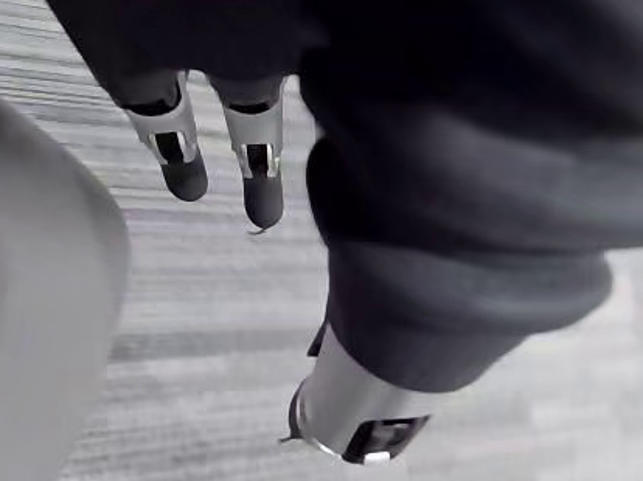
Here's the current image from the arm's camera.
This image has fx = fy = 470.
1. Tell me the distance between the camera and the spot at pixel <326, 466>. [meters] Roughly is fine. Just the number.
0.61
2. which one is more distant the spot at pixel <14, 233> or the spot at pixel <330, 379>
spot at pixel <14, 233>
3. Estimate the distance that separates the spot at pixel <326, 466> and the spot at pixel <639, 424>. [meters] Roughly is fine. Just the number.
0.60
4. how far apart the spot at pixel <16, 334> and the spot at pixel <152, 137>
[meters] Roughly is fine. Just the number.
0.08
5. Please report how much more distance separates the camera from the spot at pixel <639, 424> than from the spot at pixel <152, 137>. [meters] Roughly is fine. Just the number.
0.65
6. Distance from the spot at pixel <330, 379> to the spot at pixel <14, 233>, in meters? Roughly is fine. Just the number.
0.10
